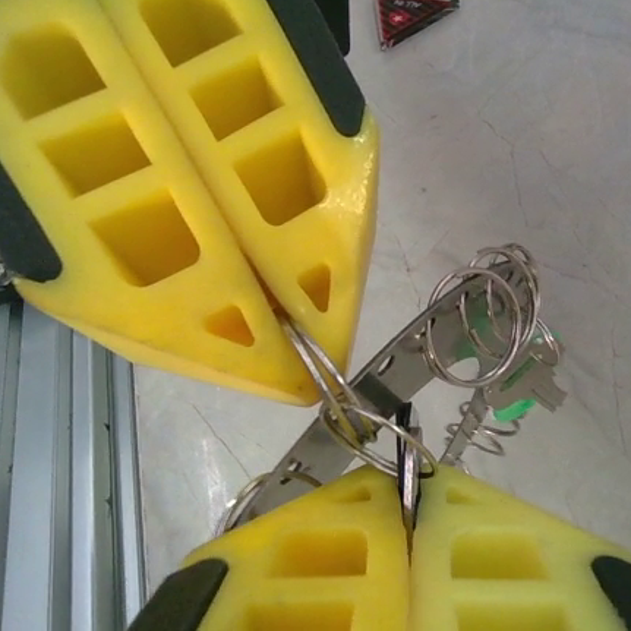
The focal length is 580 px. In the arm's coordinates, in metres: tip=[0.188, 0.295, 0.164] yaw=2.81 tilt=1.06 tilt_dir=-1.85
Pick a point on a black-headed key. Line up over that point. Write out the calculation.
Black-headed key: at (407, 458)
Going straight down, the gripper lands at: (448, 596)
Gap right in the image ≈ 0.001 m
Gap up in the image ≈ 0.003 m
Image right, in the arm's axes = (cos(yaw), sin(yaw)) = (cos(2.81), sin(2.81)) = (-0.946, 0.326)
Image up, in the arm's axes = (-sin(yaw), cos(yaw)) = (-0.326, -0.946)
Move = gap right × image right + gap up × image up = 0.001 × (-0.946, 0.326) + 0.003 × (-0.326, -0.946) = (-0.002, -0.003) m
Goal = tip + move = (0.188, 0.295) + (-0.002, -0.003) = (0.186, 0.292) m
Length of the move = √((-0.002)² + (-0.003)²) = 0.004 m
Already lined up (within 0.02 m)? 0.004 < 0.02, so yes
